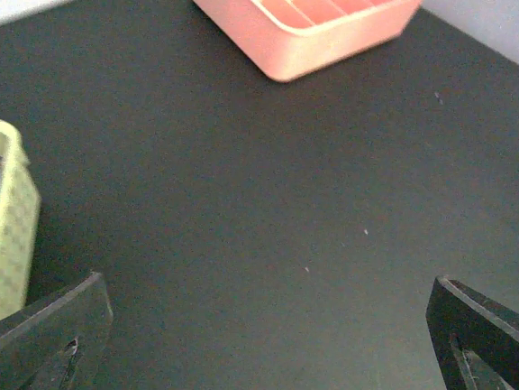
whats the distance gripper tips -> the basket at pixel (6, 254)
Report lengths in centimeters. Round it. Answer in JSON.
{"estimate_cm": 22}
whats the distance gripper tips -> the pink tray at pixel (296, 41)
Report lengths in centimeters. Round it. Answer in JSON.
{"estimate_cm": 36}
